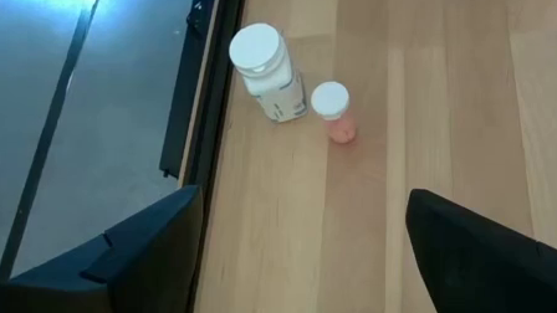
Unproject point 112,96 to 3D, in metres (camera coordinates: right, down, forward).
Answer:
(-0.689, -0.250, 1.638)

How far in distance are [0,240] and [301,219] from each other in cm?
167.8

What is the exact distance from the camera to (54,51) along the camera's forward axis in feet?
6.12

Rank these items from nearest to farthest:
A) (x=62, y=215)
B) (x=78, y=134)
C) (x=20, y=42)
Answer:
(x=62, y=215) → (x=78, y=134) → (x=20, y=42)

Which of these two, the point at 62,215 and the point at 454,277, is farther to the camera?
the point at 62,215

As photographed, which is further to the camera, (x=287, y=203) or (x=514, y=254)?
(x=287, y=203)

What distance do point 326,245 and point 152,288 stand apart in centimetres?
24.5

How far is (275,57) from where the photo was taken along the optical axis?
285 millimetres

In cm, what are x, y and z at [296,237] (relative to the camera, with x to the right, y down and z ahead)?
(1.4, 6.3, 31.8)

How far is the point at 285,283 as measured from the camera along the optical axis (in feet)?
1.01

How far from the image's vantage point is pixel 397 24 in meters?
0.35

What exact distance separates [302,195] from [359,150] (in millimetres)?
58

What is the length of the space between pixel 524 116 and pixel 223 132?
24.3cm

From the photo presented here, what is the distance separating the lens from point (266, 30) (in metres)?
0.29

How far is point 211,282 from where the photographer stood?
0.33m

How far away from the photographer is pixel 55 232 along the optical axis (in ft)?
4.84

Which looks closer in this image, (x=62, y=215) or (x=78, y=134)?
(x=62, y=215)

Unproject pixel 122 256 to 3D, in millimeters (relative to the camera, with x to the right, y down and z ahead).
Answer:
(-26, 17, 67)

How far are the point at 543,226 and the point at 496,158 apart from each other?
53 millimetres

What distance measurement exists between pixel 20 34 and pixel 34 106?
1.681ft

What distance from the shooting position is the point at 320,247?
1.017 feet

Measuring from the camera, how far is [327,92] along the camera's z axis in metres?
0.28

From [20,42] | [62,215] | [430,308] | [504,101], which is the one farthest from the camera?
[20,42]
